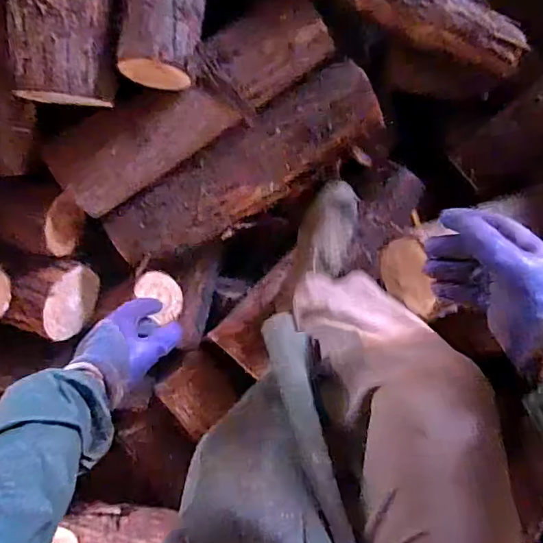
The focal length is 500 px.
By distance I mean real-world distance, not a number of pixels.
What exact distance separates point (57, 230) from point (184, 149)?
251 millimetres

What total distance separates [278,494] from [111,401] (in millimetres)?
184

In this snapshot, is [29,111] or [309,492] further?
[29,111]

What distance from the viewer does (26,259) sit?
2.706ft

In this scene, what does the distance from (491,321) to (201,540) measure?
1.131 ft

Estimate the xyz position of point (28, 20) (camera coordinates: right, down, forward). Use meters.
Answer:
(-0.327, -0.337, 0.671)

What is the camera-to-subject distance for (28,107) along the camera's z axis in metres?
0.754

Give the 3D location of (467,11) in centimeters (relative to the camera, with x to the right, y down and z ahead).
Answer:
(31.3, -41.4, 79.4)

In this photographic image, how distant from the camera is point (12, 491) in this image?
0.345m

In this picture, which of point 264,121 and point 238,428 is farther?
point 264,121

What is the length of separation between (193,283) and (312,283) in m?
0.322

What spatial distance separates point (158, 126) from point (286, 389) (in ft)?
1.600

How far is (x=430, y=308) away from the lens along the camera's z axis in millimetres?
784

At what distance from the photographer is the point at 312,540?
1.433ft

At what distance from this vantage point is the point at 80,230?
88.7cm

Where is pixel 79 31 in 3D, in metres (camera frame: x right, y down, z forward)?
(-0.263, -0.329, 0.684)

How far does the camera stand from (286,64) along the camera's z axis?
0.793 meters

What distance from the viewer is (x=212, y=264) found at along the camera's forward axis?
990 mm

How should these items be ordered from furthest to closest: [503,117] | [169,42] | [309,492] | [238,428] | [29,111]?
[503,117], [29,111], [169,42], [238,428], [309,492]

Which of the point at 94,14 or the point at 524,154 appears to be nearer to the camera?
the point at 94,14

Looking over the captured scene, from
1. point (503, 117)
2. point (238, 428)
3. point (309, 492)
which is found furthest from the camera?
point (503, 117)

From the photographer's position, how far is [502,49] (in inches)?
32.07

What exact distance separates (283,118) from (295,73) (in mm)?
71
